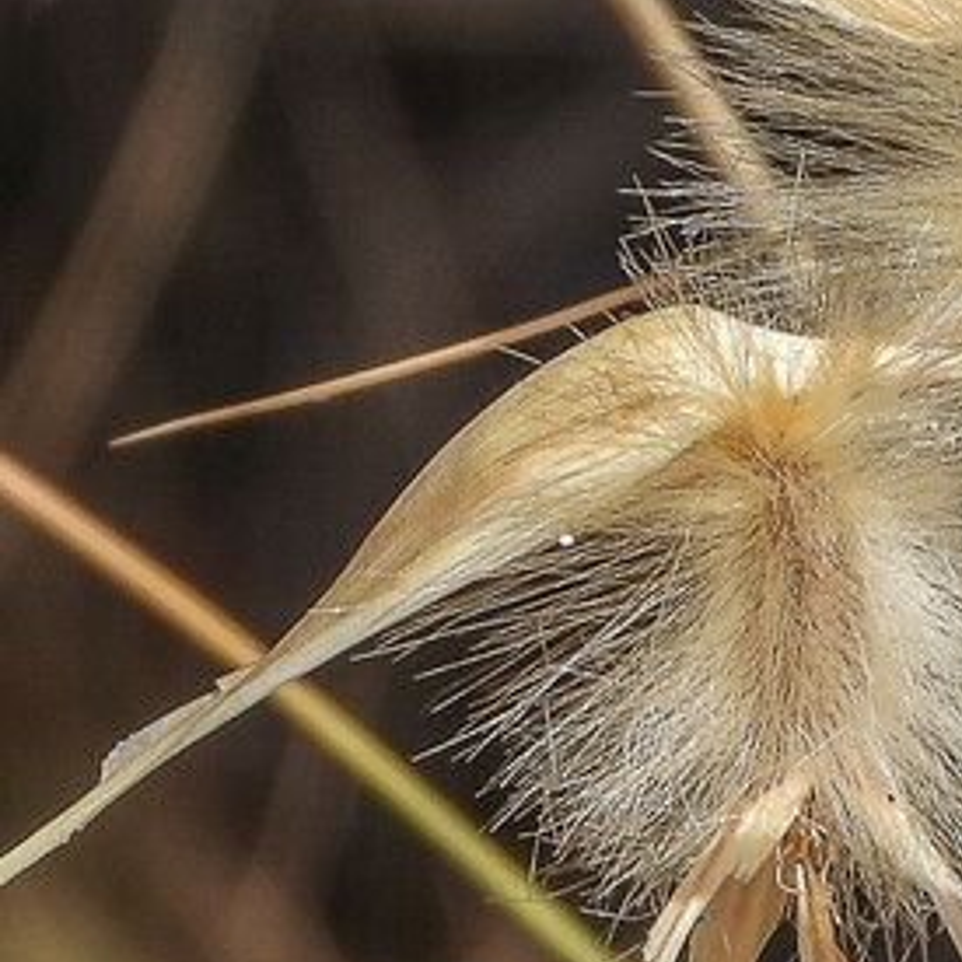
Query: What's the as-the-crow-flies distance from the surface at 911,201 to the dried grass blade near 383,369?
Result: About 1 cm.
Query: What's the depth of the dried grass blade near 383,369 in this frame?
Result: About 11 cm.
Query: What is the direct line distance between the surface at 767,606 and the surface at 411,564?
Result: About 1 cm.
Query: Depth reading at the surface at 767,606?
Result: About 11 cm.
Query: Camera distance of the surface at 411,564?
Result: About 10 cm.
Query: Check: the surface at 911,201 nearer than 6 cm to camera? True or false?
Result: False.
